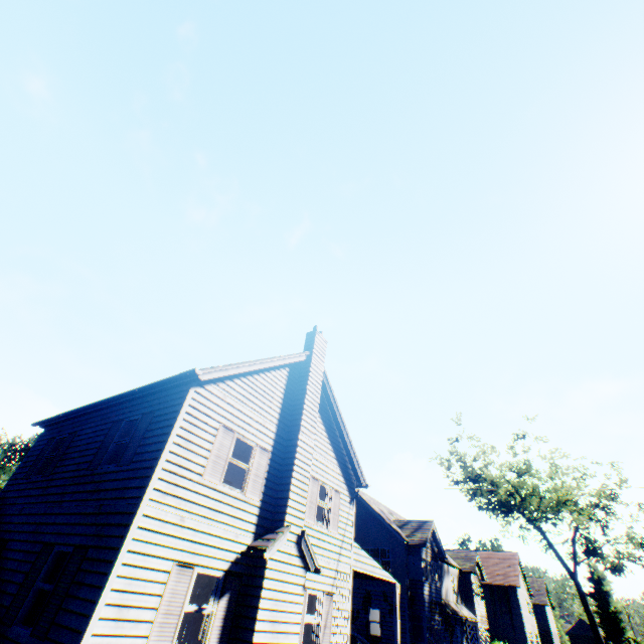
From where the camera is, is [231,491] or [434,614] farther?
[434,614]

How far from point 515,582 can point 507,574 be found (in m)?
1.68

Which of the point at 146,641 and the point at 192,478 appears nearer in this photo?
the point at 146,641

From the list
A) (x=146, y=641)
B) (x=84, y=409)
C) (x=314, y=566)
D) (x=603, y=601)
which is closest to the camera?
(x=146, y=641)

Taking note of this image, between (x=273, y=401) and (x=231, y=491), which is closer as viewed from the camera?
(x=231, y=491)

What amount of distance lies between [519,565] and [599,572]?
17.6 meters

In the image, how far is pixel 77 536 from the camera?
813 centimetres

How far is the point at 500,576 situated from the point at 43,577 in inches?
2152

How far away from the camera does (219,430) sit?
32.7 ft

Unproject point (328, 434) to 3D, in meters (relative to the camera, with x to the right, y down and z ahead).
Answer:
(0.31, 5.24, 15.04)

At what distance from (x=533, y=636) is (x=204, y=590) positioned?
5637cm

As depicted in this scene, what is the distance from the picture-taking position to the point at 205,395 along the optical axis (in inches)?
391

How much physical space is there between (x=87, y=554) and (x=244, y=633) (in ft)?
14.8

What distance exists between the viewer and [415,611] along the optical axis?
23.6 metres

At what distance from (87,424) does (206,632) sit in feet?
27.3

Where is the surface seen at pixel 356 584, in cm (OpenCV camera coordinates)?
(188, 1421, 1745)

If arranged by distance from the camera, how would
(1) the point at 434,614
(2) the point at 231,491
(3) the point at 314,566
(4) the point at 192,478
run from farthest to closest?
(1) the point at 434,614
(3) the point at 314,566
(2) the point at 231,491
(4) the point at 192,478

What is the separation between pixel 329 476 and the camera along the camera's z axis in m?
14.1

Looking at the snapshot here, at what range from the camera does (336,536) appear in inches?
525

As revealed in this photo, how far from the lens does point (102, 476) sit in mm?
9281

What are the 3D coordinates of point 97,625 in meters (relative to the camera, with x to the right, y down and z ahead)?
(-4.38, 5.91, 6.28)

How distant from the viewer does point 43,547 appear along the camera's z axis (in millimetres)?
8633

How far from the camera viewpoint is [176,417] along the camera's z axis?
29.6ft
